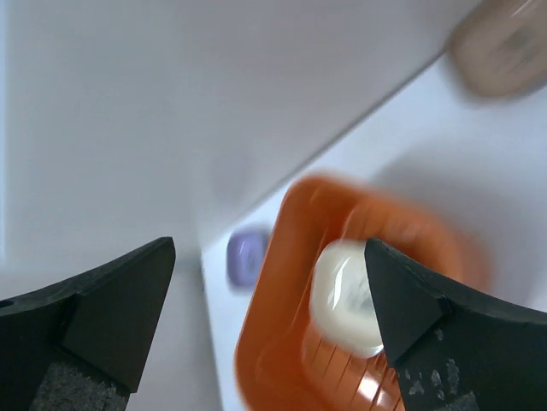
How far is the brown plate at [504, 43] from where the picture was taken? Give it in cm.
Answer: 44.3cm
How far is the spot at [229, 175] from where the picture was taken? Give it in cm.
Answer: 68.7cm
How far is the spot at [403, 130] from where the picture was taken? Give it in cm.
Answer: 54.7cm
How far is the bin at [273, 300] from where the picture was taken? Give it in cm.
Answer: 55.1cm
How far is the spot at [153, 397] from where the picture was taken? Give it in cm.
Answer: 80.6cm
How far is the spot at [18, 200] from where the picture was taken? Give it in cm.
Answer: 58.3cm
